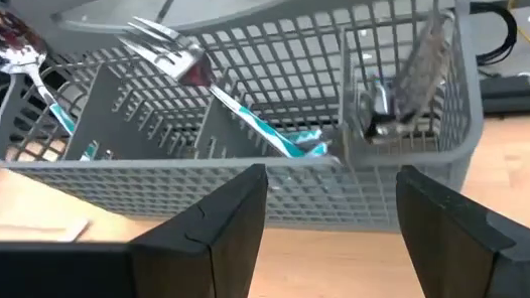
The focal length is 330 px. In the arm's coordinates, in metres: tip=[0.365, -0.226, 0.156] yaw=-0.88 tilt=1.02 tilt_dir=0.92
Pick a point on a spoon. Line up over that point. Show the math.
Spoon: pixel (13, 43)
Where the gripper would land: (396, 271)
Gap right in the image ≈ -0.219 m
Gap up in the image ≈ 0.128 m
Image right, in the arm's axes = (cos(yaw), sin(yaw)) = (cos(-0.88), sin(-0.88)) = (0.637, -0.771)
Image up, in the arm's axes = (-sin(yaw), cos(yaw)) = (0.771, 0.637)
Move = gap right × image right + gap up × image up = -0.219 × (0.637, -0.771) + 0.128 × (0.771, 0.637) = (-0.041, 0.250) m
Goal = tip + move = (0.365, -0.226) + (-0.041, 0.250) = (0.324, 0.024) m
Length of the move = √((-0.041)² + 0.250²) = 0.253 m
Lined up to begin with (within 0.02 m)? 0.253 ≥ 0.02, so no
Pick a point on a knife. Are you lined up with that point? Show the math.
Knife: pixel (426, 64)
Where the gripper would land: (396, 271)
Gap right in the image ≈ 0.043 m
Gap up in the image ≈ 0.074 m
Image right, in the arm's axes = (cos(yaw), sin(yaw)) = (cos(-0.88), sin(-0.88)) = (0.637, -0.771)
Image up, in the arm's axes = (-sin(yaw), cos(yaw)) = (0.771, 0.637)
Move = gap right × image right + gap up × image up = 0.043 × (0.637, -0.771) + 0.074 × (0.771, 0.637) = (0.084, 0.014) m
Goal = tip + move = (0.365, -0.226) + (0.084, 0.014) = (0.449, -0.212) m
Length of the move = √(0.084² + 0.014²) = 0.085 m
Lined up (within 0.02 m)? 0.085 ≥ 0.02, so no
